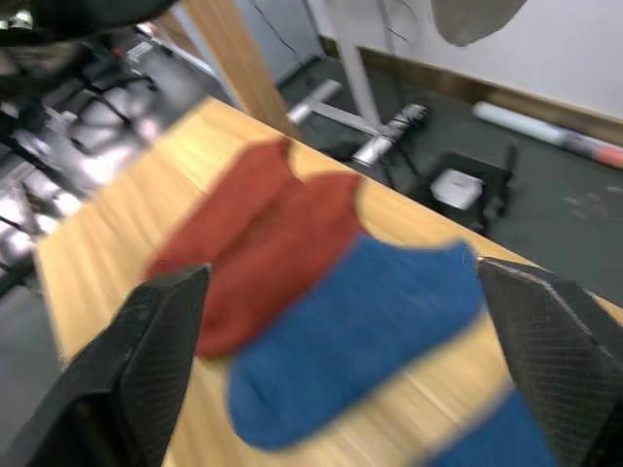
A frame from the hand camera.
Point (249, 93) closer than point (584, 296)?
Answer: no
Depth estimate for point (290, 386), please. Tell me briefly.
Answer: Maybe 23.4 centimeters.
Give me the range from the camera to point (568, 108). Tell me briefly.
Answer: 97.9 centimeters.
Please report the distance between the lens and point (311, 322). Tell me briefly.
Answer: 26.0 centimeters, roughly.
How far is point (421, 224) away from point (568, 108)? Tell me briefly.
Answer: Estimated: 96.9 centimeters.
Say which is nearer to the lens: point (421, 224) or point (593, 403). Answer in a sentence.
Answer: It's point (593, 403).
